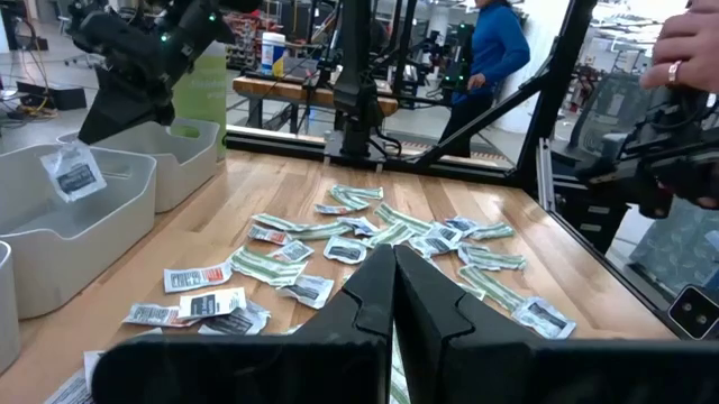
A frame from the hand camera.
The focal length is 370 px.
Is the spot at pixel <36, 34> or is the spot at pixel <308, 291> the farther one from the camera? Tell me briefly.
Looks like the spot at pixel <36, 34>.
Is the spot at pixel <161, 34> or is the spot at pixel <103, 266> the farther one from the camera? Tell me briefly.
Looks like the spot at pixel <161, 34>.
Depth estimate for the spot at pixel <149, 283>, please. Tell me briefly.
It's roughly 34.6 centimeters from the lens.
